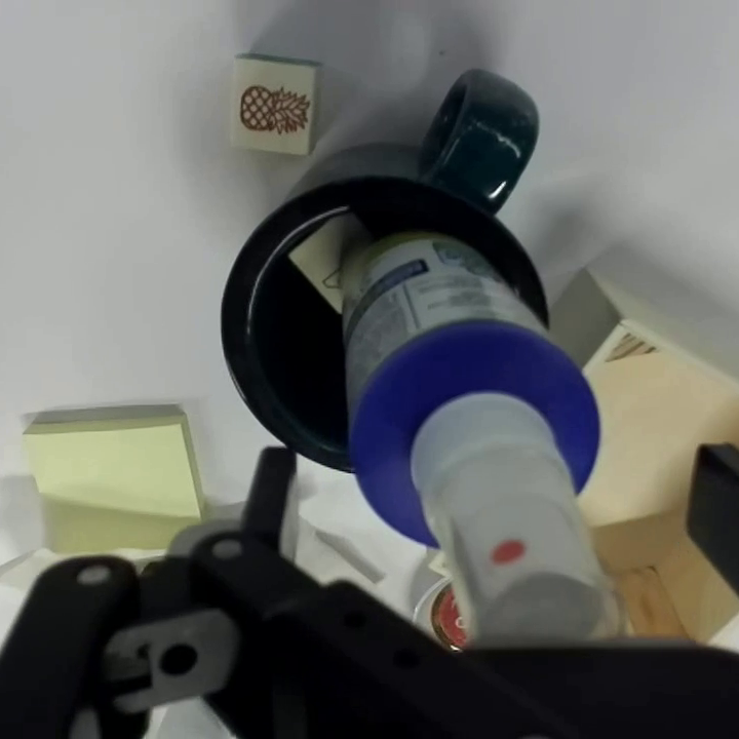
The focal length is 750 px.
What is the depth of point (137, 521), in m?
0.37
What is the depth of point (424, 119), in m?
0.30
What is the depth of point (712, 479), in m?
0.15
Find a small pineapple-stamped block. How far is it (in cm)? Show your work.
Position in the image: (274, 108)
Edge pixels: (268, 152), (279, 58)
Span in the image = √((279 - 268)² + (152 - 58)²) = 95 px
Actual span ≈ 3.2 cm
Distance from the camera = focal length × actual span / span in the image = 750 × 3.2 / 95 = 25.3 cm
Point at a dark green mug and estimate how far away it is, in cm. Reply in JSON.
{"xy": [279, 358], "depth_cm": 26.2}
